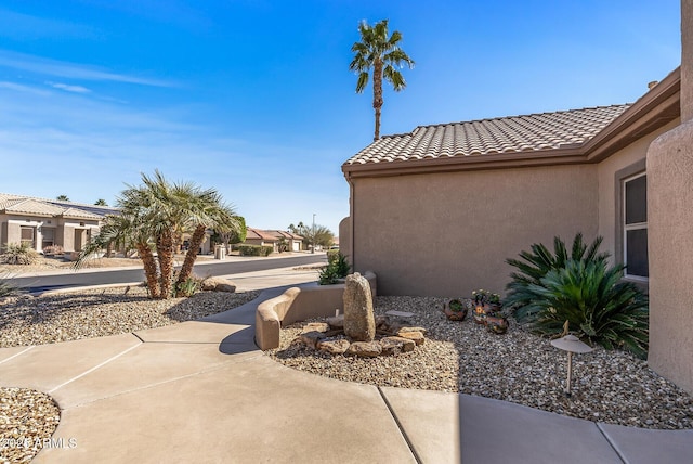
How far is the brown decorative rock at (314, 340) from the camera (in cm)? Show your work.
Opposite edges: (300, 336), (325, 336)
Physical span ≈ 39.5 cm
Apparent span = 325 - 300 = 25 px
Focal length ≈ 320 px
Distance from the camera = focal length · physical span / apparent span = 320 · 39.5 / 25 = 505.6 cm
